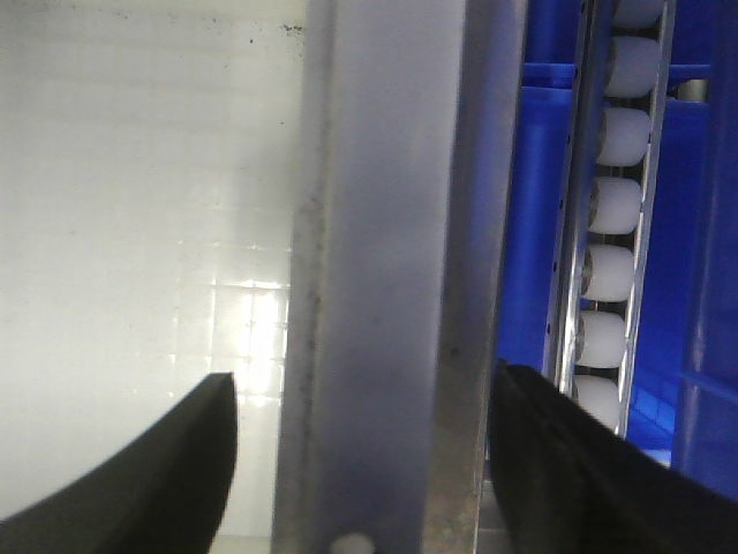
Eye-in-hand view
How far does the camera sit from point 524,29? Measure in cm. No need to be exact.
25 centimetres.
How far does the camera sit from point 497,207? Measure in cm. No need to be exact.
27 centimetres.
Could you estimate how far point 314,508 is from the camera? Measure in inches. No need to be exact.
3 inches.
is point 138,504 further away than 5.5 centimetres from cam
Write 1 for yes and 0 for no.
1
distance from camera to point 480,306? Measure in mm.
272 millimetres.
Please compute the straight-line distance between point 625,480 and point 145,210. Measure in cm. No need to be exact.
25 centimetres.
